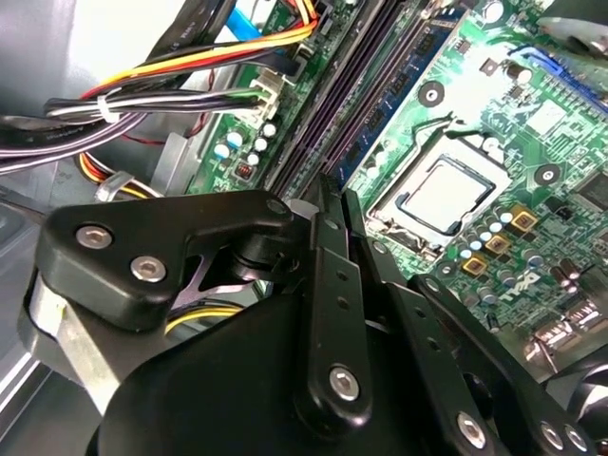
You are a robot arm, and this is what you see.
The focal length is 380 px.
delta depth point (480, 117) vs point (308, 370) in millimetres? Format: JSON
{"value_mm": 112}
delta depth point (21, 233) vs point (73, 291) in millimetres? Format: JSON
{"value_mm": 137}
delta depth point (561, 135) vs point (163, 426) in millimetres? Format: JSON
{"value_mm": 124}
